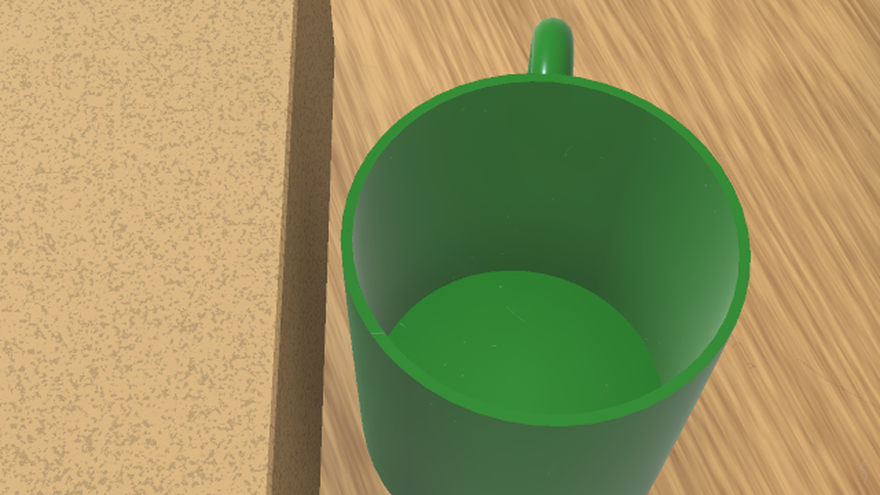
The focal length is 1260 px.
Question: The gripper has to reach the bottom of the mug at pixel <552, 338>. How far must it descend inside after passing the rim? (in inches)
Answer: 3.3

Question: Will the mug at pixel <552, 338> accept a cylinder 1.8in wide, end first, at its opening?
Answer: yes

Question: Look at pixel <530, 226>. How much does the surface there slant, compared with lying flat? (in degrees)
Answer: 89

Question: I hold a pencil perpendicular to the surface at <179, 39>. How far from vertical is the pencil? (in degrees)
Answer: 0

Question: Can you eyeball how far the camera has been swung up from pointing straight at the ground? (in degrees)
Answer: 30

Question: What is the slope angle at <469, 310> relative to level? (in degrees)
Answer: 0

